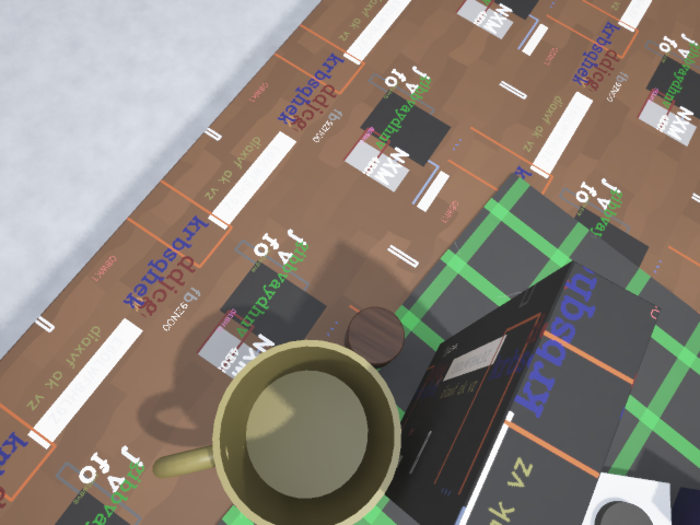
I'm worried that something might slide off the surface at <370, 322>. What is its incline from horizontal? About 0 deg.
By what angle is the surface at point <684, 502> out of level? About 90 deg.
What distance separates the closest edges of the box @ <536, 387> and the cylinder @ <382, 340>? About 2 cm.
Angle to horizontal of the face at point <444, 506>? About 90 deg.
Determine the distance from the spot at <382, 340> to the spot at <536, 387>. About 16 cm.
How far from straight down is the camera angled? About 18 deg.
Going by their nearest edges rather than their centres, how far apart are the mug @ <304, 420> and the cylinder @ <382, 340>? About 1 cm.
